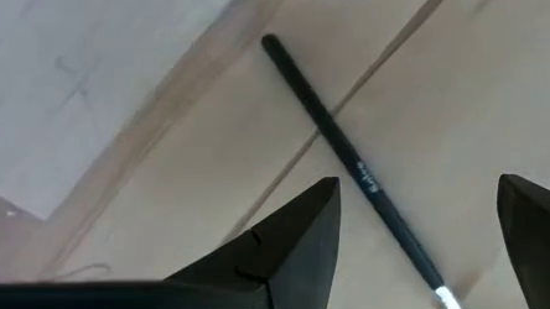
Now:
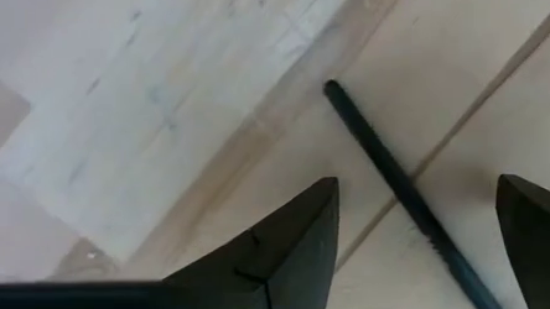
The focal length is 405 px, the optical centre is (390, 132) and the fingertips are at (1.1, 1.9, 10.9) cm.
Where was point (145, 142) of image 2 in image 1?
[58, 108]
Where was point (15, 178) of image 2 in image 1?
out of view
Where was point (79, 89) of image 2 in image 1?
out of view
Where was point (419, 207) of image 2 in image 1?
[342, 142]
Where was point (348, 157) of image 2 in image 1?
[278, 101]
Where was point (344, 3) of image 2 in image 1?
out of view
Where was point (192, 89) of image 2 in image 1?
[102, 56]
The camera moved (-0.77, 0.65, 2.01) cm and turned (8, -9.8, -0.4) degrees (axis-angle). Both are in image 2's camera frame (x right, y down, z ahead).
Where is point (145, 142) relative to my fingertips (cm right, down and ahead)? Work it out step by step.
Same point in image 1: (58, 108)
Lens distortion: small
Corrected for the turn = (58, 108) rotated by (-8, 9.8, 0.4) degrees = (160, 162)
Shift in y = 162 - 142 = 20 px
Pixels from centre = 162 - 132 = 30 px
Depth = (focal length · move down - pixels from centre · move ahead) / shift = (405 · 0.65 - 30 · 2.01) / 20 = (263.25 - 60.3) / 20 = 202.95 / 20 = 10.1 cm
Right of the camera = (x - centre x) · depth / focal length = (145 - 390) · 10.1 / 405 = -6.1 cm
Down from the camera = (y - centre y) · depth / focal length = (142 - 132) · 10.1 / 405 = 0.2 cm
Offset = (right, down, depth) - fingertips = (-6.1, 0.2, 10.1) - (1.1, 1.9, 10.9) = (-7.2, -1.7, -0.8) cm
Between the fingers? no
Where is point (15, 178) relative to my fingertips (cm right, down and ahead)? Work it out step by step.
Same point in image 1: out of view, so can't triangulate
Depth ≈ 10.9 cm
Right of the camera ≈ -10.3 cm
Down from the camera ≈ 1.3 cm
Offset = (right, down, depth) - fingertips = (-10.3, 1.3, 10.9) - (1.1, 1.9, 10.9) = (-11.4, -0.6, 0.0) cm
Between the fingers? no
